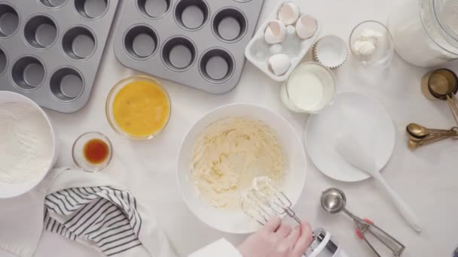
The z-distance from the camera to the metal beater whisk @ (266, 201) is 0.934 m.
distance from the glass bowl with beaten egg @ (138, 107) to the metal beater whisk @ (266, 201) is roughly 0.312 m
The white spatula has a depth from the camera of 0.975 m.
